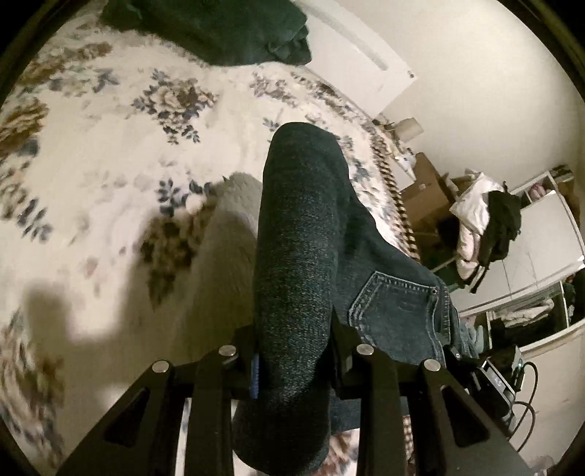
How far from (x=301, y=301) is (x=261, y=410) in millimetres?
54

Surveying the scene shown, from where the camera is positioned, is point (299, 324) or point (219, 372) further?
point (299, 324)

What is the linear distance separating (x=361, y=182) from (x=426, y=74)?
95.8cm

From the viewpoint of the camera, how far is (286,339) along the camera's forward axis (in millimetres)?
86

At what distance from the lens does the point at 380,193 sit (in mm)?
688

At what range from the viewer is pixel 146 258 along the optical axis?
0.735ft

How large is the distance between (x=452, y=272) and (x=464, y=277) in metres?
0.192

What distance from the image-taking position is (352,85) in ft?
2.957

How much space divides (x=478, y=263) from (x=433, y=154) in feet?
2.668

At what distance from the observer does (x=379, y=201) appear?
0.658 m

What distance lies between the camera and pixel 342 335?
93 mm

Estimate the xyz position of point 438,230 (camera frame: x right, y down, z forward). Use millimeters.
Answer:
(1087, -100, 1461)

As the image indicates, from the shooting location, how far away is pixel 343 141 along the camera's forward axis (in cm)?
66.6

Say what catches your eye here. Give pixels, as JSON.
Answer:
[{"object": "stitched back pocket", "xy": [395, 304]}, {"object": "dark green garment", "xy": [227, 29]}, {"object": "floral bedspread", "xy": [109, 154]}]

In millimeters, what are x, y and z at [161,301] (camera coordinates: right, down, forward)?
(-154, 66, 219)

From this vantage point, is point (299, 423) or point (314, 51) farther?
point (314, 51)

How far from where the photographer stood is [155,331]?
0.661ft

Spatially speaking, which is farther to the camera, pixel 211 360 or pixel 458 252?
pixel 458 252
